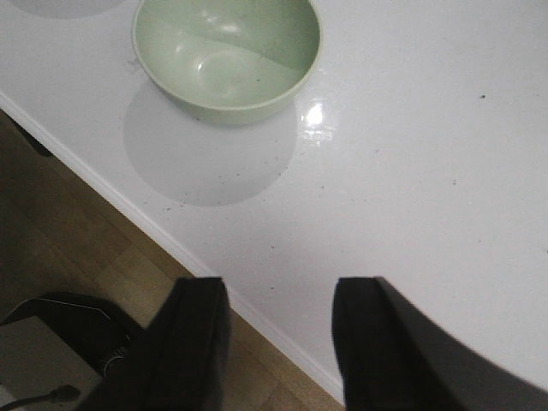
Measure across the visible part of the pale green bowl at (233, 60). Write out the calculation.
Real span ≈ 12.1 cm
Edges: (140, 62), (314, 62)
Apparent span = 314 − 140 = 174 px
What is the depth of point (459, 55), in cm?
38.7
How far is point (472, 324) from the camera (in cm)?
29.7
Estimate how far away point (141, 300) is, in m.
1.055
